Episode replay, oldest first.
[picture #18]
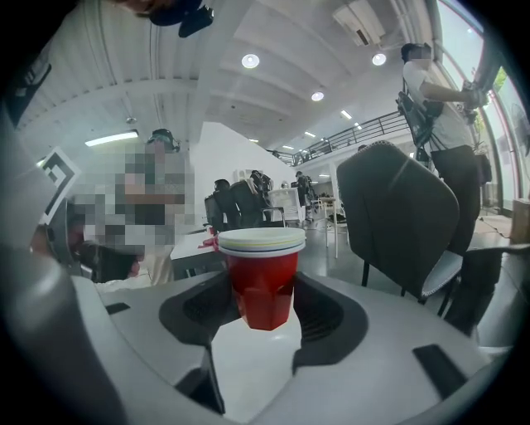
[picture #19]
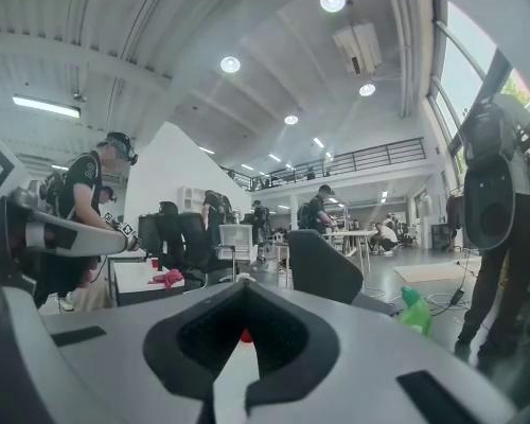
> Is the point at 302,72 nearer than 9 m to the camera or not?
Yes
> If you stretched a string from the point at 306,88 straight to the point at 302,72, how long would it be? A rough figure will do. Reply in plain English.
Estimated: 0.7 m.
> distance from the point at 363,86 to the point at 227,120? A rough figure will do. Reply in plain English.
Around 5.4 m.
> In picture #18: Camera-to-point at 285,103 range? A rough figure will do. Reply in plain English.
About 4.9 m.
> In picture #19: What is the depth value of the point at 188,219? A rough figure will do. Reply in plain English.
Its depth is about 1.5 m.
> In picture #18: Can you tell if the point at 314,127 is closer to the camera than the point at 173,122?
No
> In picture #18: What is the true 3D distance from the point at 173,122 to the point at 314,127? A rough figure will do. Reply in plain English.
Roughly 6.5 m in a straight line.
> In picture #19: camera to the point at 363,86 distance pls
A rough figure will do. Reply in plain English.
Depth: 3.5 m.
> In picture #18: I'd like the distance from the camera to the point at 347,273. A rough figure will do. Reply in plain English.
I'd say 0.9 m.
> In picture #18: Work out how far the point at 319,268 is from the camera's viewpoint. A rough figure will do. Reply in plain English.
Roughly 1.1 m from the viewpoint.
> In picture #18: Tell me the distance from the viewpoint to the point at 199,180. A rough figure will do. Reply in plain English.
It's roughly 2.8 m from the lens.
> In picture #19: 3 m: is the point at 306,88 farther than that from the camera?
Yes
